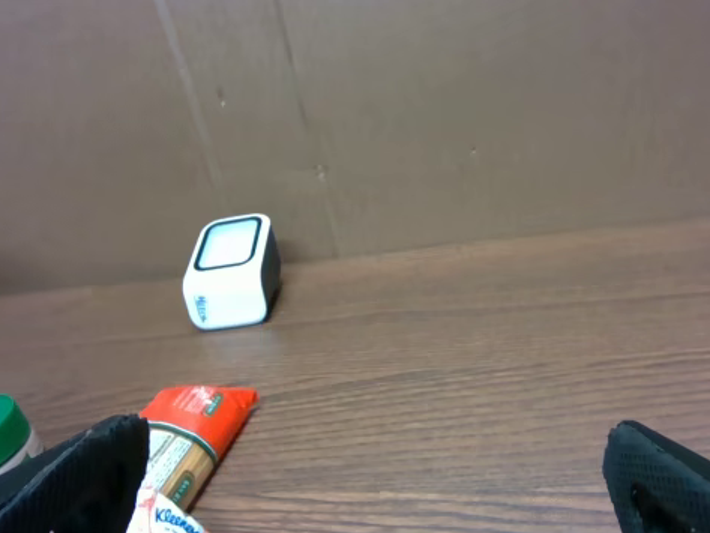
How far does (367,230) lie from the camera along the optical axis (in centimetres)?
64.4

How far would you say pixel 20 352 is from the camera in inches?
23.67

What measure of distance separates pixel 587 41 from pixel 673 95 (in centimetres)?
11.1

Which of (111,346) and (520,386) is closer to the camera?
(520,386)

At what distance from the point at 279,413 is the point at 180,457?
0.286 ft

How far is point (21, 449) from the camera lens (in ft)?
1.072

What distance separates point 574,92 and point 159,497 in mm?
538

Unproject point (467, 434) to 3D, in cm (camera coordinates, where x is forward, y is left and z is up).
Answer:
(33.5, -7.9, -11.7)

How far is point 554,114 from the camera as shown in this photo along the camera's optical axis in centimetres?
53.8

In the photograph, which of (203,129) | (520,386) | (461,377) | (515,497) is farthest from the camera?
(203,129)

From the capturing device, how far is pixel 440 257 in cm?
59.9

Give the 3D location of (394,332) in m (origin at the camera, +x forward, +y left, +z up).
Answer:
(0.470, -0.038, -0.064)

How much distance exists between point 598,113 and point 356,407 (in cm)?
41.6

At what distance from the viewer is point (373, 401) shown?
38.7cm

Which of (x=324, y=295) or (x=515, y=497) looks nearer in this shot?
(x=515, y=497)

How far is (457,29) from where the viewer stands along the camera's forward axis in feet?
1.708

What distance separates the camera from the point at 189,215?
688mm
